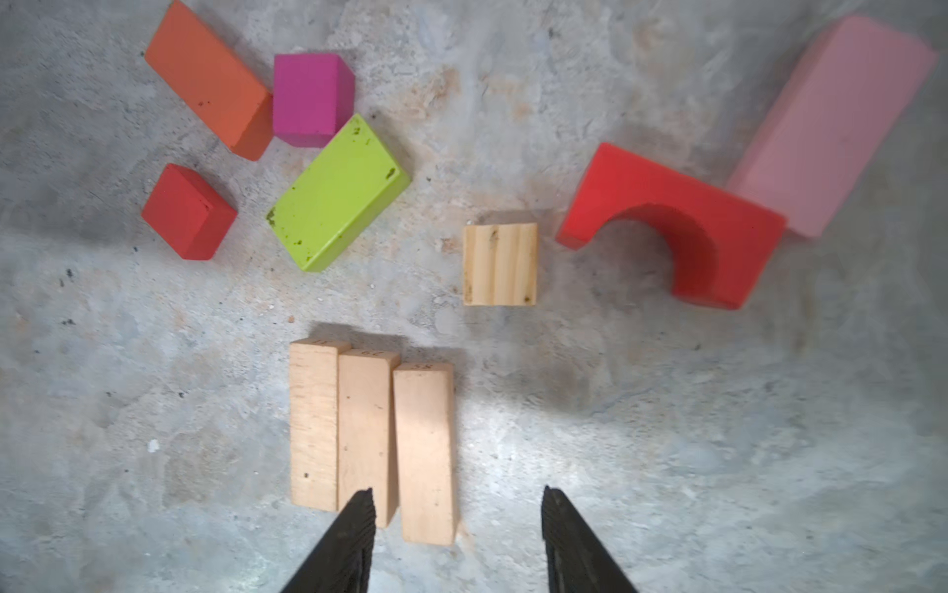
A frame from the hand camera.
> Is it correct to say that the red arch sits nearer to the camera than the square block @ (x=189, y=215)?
Yes.
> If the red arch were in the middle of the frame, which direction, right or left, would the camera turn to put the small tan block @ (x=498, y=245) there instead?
Left.
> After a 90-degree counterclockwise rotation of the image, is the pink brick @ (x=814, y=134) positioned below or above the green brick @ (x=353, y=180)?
Above.
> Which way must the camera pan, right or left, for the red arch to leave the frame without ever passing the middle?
Left.
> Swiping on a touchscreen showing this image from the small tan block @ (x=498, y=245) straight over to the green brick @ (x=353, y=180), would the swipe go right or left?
Left.
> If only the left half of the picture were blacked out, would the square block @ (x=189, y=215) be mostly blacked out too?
Yes.
